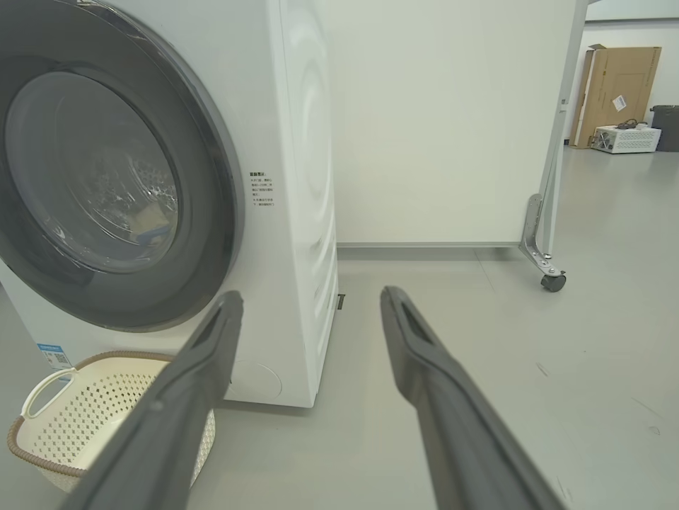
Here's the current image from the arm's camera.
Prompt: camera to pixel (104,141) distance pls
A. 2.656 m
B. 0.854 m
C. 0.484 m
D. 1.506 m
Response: C

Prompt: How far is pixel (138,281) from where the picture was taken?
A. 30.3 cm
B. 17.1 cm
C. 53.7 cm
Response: C

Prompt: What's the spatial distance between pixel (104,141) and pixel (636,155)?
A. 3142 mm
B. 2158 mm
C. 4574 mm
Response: A

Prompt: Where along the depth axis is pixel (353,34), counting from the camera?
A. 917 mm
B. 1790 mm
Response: A

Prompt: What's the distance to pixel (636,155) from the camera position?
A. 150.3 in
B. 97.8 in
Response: B

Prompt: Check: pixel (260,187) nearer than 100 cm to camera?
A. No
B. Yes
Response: B

